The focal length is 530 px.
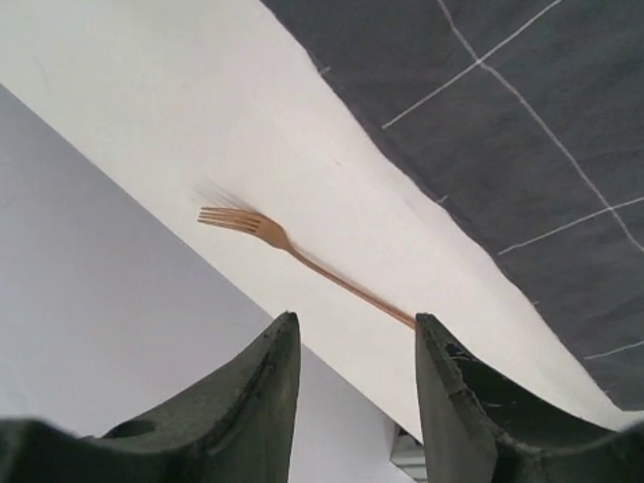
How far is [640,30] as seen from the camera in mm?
183

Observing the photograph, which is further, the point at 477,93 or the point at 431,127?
the point at 431,127

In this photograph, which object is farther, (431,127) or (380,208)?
(380,208)

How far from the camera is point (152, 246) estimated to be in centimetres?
48.6

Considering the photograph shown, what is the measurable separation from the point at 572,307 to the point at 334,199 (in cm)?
15.2

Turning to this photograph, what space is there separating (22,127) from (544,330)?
0.429 meters

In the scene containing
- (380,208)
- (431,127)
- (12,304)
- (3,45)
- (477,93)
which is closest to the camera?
(477,93)

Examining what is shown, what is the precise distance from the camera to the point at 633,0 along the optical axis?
178mm

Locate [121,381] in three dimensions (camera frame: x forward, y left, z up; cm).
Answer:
(43.8, 16.1, -11.3)

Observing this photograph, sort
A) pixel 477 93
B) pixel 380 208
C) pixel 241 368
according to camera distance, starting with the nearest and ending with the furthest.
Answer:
pixel 241 368, pixel 477 93, pixel 380 208

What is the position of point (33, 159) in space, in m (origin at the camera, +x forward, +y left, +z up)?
(0.449, 0.233, 0.066)

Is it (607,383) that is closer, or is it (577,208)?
(577,208)

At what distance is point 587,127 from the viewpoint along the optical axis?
0.704ft

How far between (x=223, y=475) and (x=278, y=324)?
0.068 metres

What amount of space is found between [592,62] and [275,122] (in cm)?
16.6

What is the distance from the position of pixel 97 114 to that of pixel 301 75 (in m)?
0.167

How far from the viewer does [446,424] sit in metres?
0.089

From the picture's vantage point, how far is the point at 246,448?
79 millimetres

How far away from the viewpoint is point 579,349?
315 millimetres

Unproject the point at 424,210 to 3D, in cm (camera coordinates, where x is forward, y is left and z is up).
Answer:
(29.7, -5.8, 1.8)

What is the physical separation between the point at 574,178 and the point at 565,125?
0.028m

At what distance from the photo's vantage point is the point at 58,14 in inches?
12.50

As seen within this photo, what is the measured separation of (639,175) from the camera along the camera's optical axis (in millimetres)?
218
